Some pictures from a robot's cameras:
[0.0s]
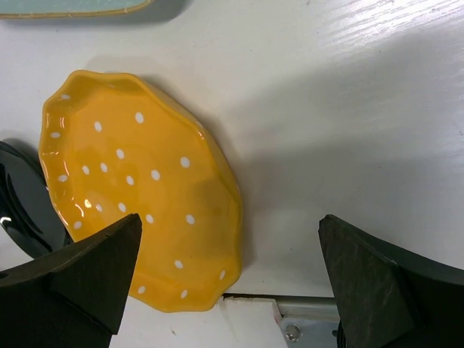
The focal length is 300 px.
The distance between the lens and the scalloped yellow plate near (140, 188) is 22 cm.
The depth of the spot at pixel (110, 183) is 24 cm.
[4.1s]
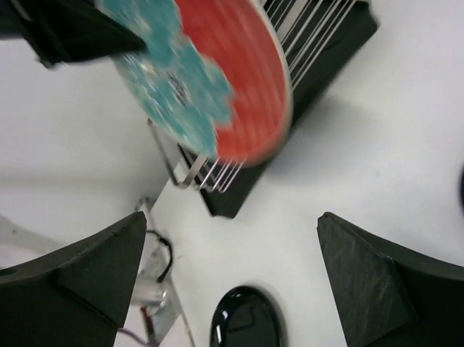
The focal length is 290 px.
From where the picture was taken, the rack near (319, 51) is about 44 cm away.
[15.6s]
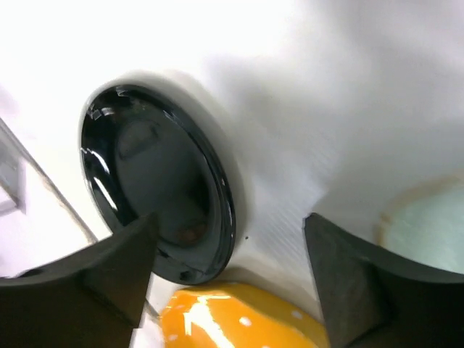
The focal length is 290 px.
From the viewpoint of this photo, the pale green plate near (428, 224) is 12 cm away.
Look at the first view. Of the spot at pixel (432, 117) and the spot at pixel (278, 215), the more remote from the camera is the spot at pixel (278, 215).
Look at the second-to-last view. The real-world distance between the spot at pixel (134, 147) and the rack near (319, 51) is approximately 58 cm.
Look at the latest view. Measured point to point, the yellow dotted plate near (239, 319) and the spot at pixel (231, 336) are 2 cm apart.
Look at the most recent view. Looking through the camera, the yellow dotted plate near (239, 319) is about 18 cm away.
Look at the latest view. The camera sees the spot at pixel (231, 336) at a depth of 19 cm.
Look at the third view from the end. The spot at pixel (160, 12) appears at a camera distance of 17 cm.
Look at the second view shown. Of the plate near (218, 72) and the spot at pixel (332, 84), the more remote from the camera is the spot at pixel (332, 84).
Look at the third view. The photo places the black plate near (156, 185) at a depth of 21 cm.
